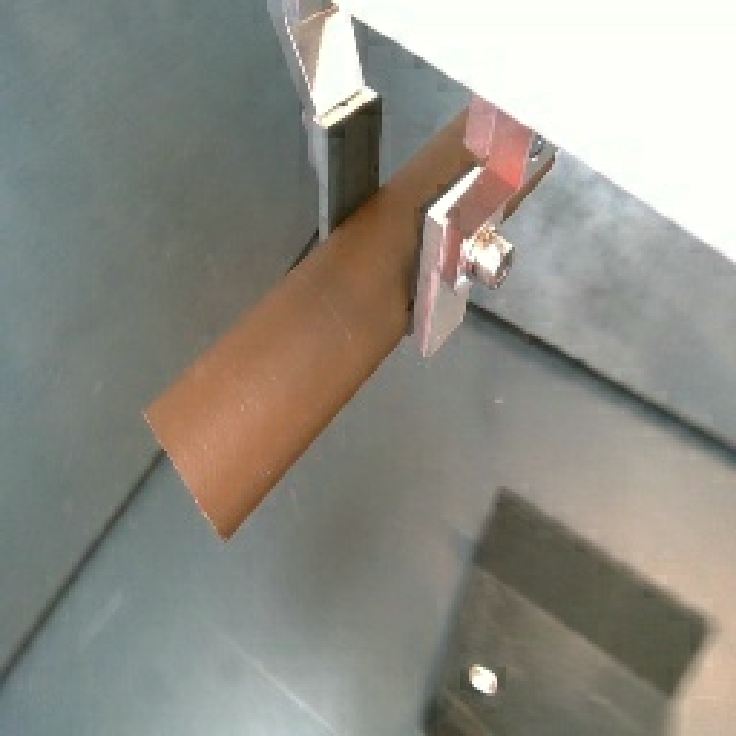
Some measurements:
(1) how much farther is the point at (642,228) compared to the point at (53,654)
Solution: 6.8 centimeters, approximately.
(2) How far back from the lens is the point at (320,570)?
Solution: About 28.0 centimeters.
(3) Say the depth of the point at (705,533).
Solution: Its depth is about 29.5 centimeters.
